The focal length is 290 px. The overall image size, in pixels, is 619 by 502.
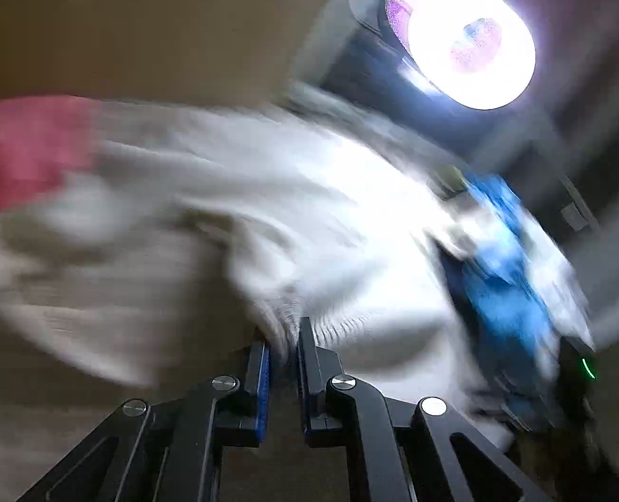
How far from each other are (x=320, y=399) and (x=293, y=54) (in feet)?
1.554

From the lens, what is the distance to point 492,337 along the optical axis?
1.097 feet

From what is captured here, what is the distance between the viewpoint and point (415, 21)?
411mm

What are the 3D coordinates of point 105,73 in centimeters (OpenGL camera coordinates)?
(-28.3, 25.3, -27.9)

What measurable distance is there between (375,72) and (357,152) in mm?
297

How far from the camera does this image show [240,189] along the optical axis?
295 mm

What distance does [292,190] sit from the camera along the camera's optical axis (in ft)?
1.110

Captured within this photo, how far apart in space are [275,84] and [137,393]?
0.460 meters

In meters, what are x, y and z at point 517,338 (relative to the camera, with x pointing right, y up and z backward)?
(0.287, -0.120, -0.312)

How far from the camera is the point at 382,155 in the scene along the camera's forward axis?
0.568 meters

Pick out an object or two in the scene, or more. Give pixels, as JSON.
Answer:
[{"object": "ring light", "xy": [463, 36]}]

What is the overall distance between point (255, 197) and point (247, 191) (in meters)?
0.011

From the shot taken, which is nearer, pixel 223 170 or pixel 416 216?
pixel 223 170

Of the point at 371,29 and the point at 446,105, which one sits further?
the point at 446,105

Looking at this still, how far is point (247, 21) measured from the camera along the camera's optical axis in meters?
0.319

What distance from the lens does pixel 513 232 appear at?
473mm

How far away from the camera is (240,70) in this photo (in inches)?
14.83

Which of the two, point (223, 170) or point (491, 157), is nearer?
point (223, 170)
